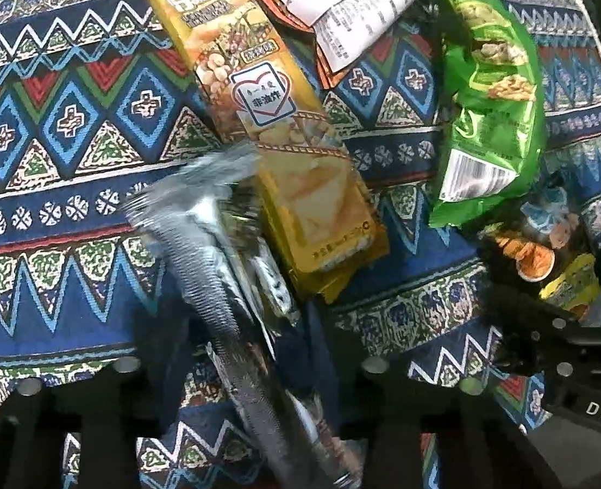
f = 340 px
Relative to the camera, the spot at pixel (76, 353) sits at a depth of 111 millimeters.
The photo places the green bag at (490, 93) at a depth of 123 millimeters.
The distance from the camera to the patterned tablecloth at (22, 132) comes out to 104 millimeters.
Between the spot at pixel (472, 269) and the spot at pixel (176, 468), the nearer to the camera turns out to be the spot at pixel (176, 468).
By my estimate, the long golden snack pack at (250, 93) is 110 millimeters from the camera.
